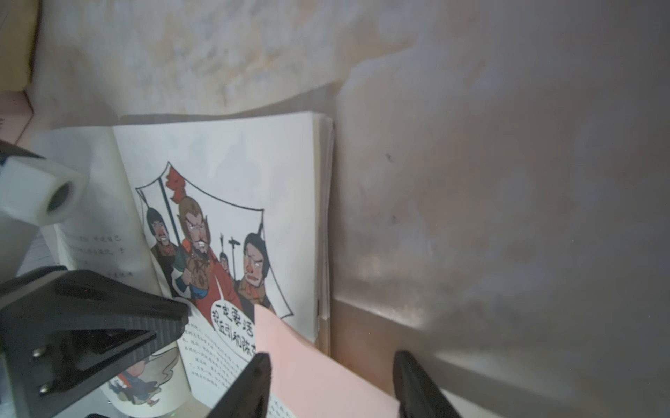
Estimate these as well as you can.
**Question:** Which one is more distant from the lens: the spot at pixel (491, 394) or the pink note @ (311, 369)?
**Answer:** The pink note @ (311, 369) is further.

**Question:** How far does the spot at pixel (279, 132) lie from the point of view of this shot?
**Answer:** 9.1 centimetres.

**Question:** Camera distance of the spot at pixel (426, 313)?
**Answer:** Depth: 8.5 centimetres.

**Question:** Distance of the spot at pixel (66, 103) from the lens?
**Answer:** 19.3 centimetres or so.

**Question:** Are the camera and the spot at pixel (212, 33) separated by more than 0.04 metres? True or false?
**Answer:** true

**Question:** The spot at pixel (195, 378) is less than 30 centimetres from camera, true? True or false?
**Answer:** true

